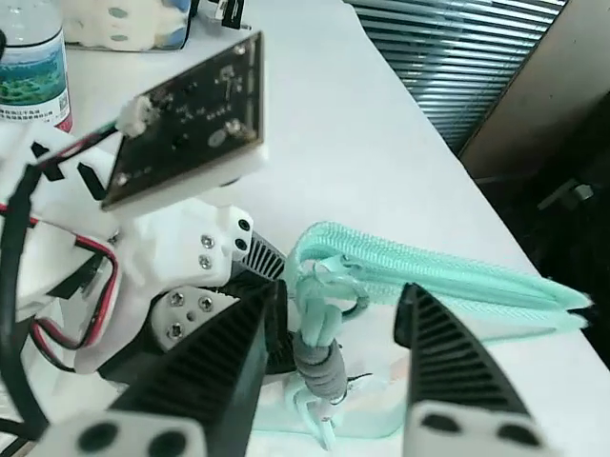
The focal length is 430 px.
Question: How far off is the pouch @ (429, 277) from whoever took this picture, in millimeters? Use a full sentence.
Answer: The depth of the pouch @ (429, 277) is 150 mm.

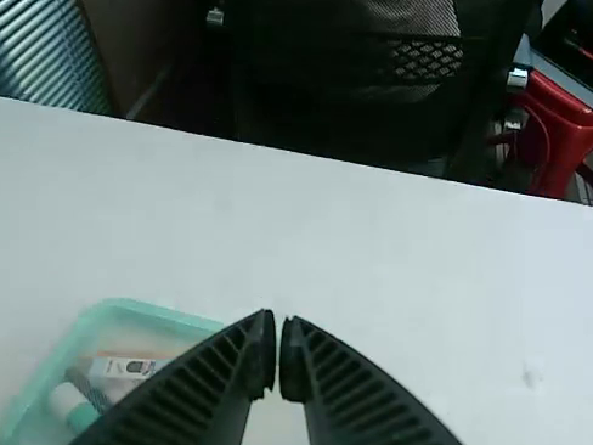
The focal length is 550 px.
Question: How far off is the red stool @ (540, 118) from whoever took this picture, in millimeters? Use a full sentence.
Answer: The depth of the red stool @ (540, 118) is 1041 mm.

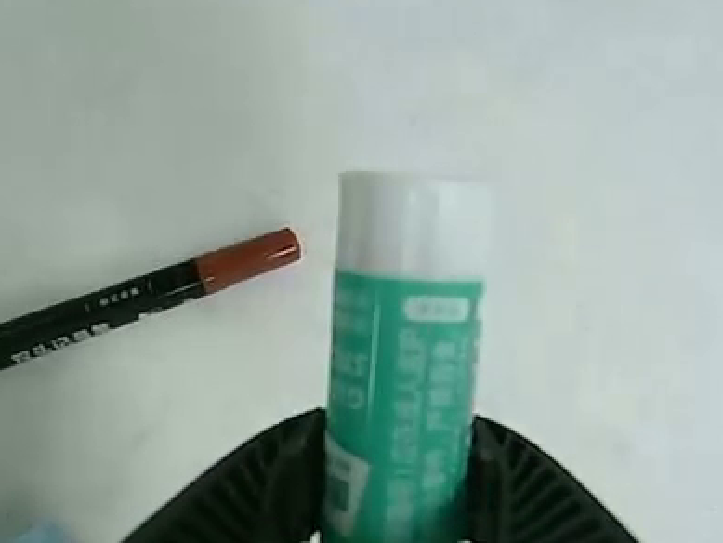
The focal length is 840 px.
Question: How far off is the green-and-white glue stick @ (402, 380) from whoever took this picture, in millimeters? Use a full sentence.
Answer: The depth of the green-and-white glue stick @ (402, 380) is 109 mm.

